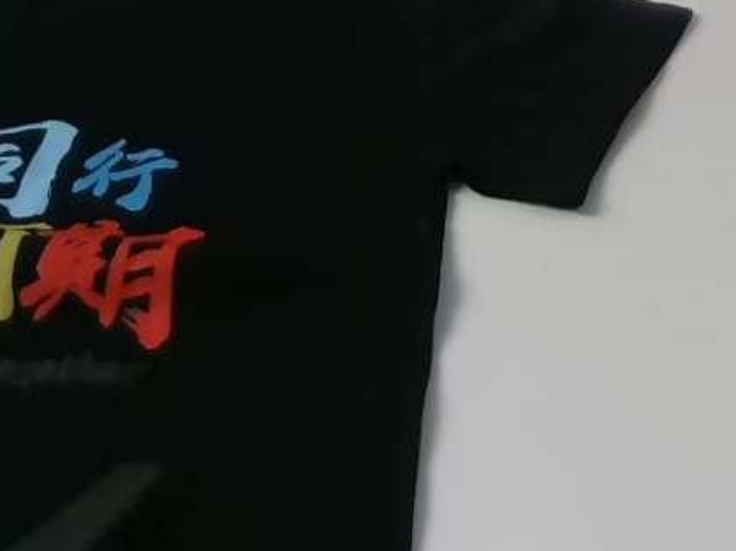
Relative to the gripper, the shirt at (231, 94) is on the left.
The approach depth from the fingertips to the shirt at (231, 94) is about 42cm.
